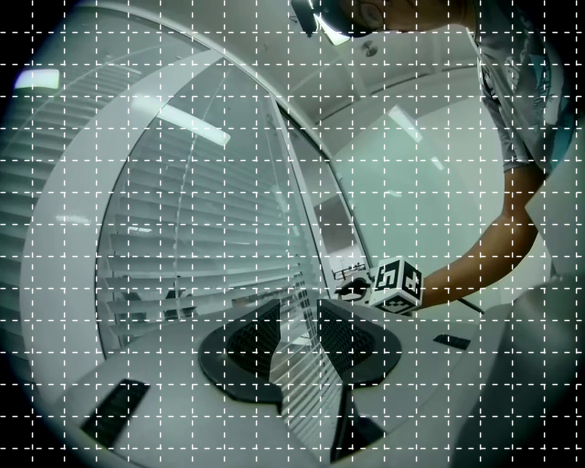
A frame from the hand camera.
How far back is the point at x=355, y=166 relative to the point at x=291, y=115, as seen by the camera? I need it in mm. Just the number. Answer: 480
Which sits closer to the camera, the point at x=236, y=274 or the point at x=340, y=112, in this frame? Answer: point at x=236, y=274
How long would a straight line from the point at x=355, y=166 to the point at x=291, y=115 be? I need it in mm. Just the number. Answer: 928
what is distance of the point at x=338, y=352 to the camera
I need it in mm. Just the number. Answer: 72
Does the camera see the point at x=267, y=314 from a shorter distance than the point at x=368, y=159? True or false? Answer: true
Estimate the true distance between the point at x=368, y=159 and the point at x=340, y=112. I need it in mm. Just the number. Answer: 1679
